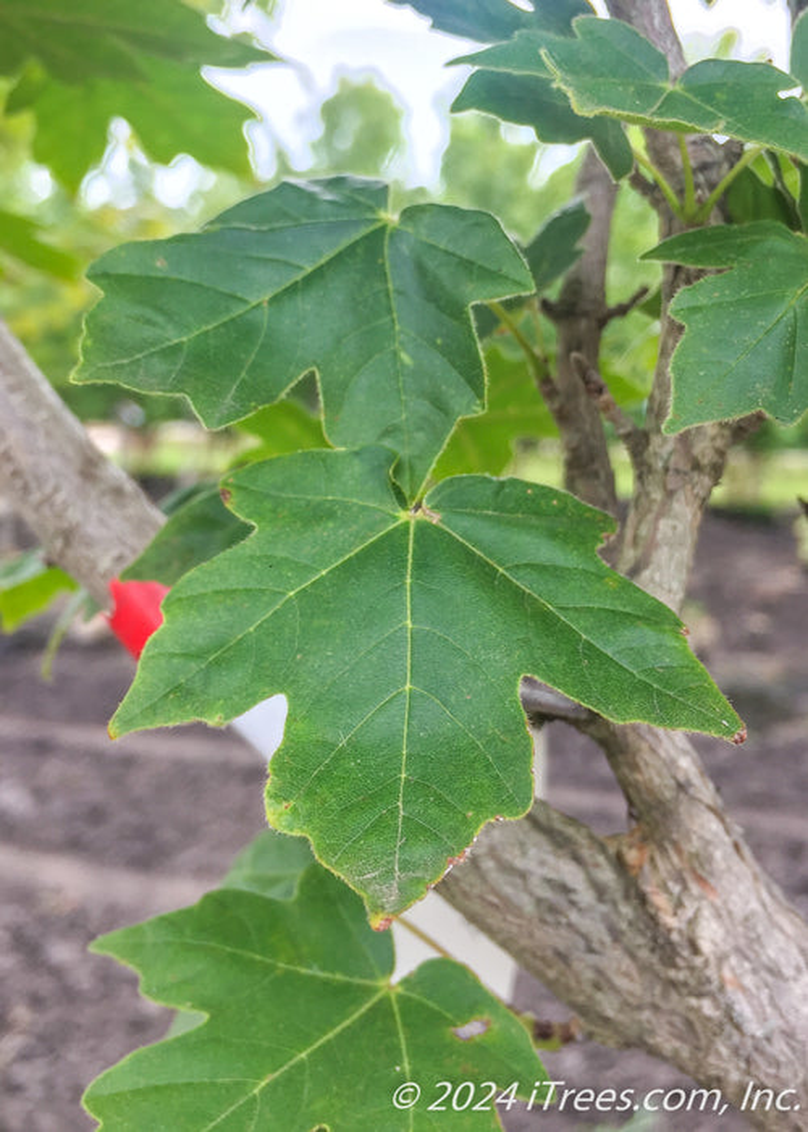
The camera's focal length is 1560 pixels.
Q: Say the depth of the red plastic tag at x=136, y=612. [millimeters] No need to be exact.
A: 364 millimeters.
Q: Find the distance between the spot at pixel x=674, y=895 and the camera. [millimeters] No need to be exact.
A: 340 millimeters.
Q: How far apart, point to point, are the leaf stem at x=689, y=178 and the green maple leaf at x=406, y=652, in millimeters? No need to be exact.
A: 113 millimeters.
Q: What's the distance between the small twig at x=610, y=406 and the red plastic tag at x=136, y=612, in millimeters? No need to be exact.
A: 119 millimeters.
